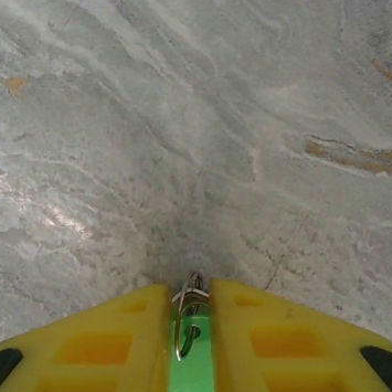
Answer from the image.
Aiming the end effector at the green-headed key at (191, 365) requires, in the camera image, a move down.
